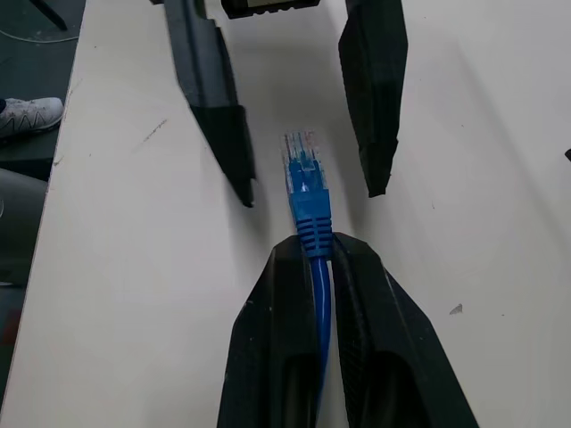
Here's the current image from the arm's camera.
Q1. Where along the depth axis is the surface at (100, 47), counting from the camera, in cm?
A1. 18.5 cm

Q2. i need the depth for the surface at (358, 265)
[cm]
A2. 7.7 cm

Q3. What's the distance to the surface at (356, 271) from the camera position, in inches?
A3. 3.0 in

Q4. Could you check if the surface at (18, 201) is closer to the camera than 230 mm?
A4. no

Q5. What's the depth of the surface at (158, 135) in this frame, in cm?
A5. 16.3 cm

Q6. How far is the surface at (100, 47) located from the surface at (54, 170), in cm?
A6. 7.7 cm

